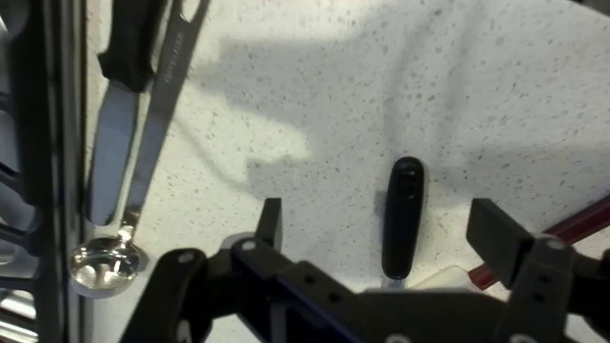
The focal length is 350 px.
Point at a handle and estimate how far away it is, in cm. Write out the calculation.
Pixel: (405, 196)
Edge pixels: (384, 214), (420, 221)
Apparent size = sqrt((420 - 384)**2 + (221 - 214)**2) = 37 px
Actual size ~ 2.7 cm
Distance from the camera = focal length * actual size / apparent size = 350 * 2.7 / 37 = 25.5 cm
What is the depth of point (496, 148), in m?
0.25
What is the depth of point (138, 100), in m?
0.27
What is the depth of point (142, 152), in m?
0.29
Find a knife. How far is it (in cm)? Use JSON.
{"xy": [124, 58], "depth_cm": 24.9}
